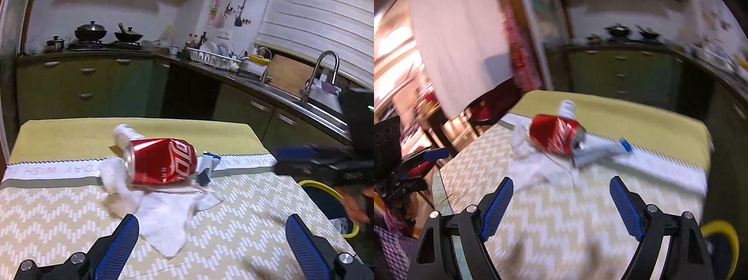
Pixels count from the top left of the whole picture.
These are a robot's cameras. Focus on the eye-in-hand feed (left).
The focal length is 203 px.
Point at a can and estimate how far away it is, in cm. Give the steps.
Location: (161, 162)
Edge pixels: (159, 138), (162, 185)
Span in the image = √((162 - 159)² + (185 - 138)²) = 47 px
Real span ≈ 7.4 cm
Distance = focal length · real span / span in the image = 203 · 7.4 / 47 = 32.0 cm
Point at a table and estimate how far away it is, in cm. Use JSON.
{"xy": [49, 244], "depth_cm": 17.2}
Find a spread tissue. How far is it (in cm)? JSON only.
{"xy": [164, 214], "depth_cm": 27.5}
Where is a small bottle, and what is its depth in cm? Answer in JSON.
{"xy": [125, 136], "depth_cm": 34.9}
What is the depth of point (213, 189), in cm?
35.4
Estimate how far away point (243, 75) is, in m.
1.511
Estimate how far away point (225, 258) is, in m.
0.242
